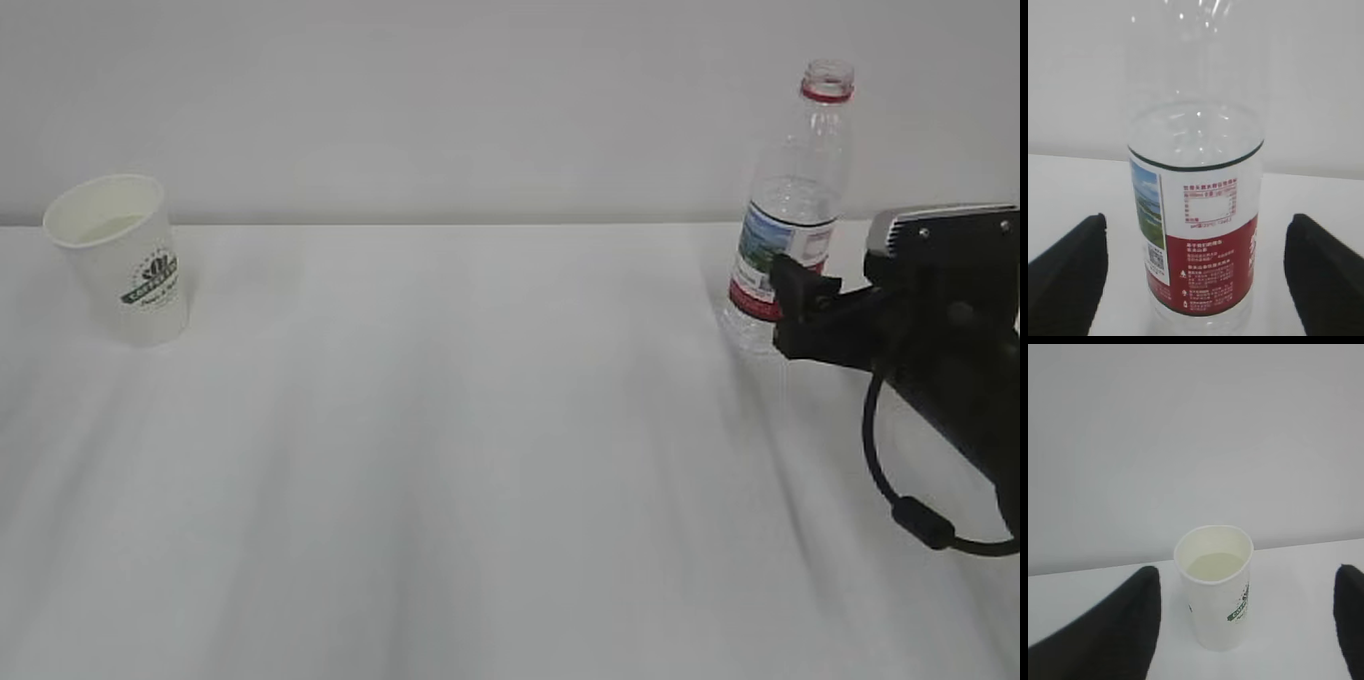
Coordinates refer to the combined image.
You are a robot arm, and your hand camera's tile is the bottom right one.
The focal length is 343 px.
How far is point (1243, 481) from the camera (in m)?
0.479
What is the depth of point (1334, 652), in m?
0.370
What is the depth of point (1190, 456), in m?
0.446
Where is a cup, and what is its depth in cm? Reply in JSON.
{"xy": [1213, 585], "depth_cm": 30.5}
